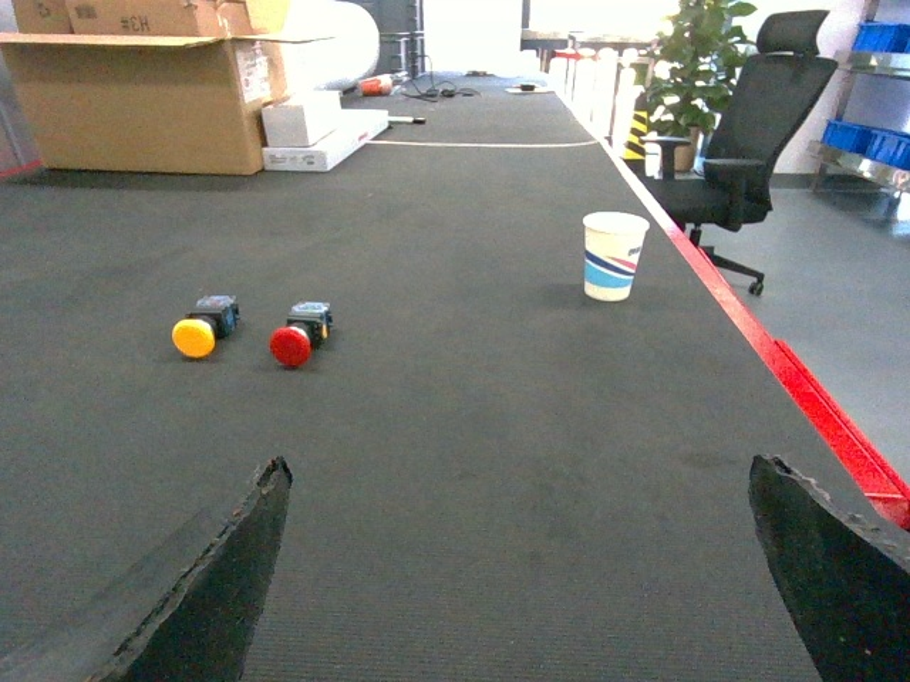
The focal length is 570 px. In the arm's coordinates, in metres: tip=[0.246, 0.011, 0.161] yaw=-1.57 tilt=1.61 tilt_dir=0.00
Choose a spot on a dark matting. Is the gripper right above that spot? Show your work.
Dark matting: at (519, 453)
Going straight down, the gripper lands: below the picture
Gap right in the picture ≈ 0.028 m
Gap up in the picture ≈ 0.276 m
Picture right, in the arm's axes = (cos(yaw), sin(yaw)) = (cos(-1.57), sin(-1.57)) = (0.001, -1.000)
Picture up, in the arm's axes = (-sin(yaw), cos(yaw)) = (1.000, 0.001)
Move = gap right · picture right + gap up · picture up = 0.028 · (0.001, -1.000) + 0.276 · (1.000, 0.001) = (0.276, -0.028) m
New position = tip + move = (0.246, 0.011) + (0.276, -0.028) = (0.522, -0.017) m
Distance to move = √(0.276² + (-0.028)²) = 0.277 m
Lined up (within 0.02 m)? 0.277 ≥ 0.02, so no
